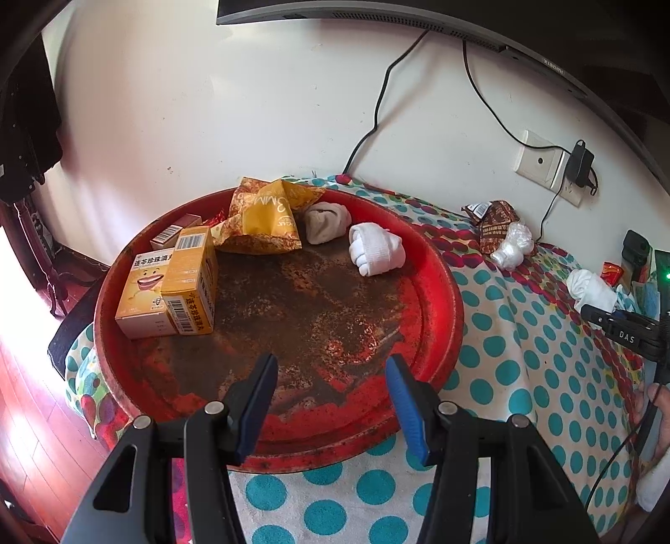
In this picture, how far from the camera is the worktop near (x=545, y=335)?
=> 22 centimetres.
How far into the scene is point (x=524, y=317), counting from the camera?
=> 24 centimetres.
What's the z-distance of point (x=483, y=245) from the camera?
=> 33 centimetres.
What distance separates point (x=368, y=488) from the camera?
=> 12 centimetres.
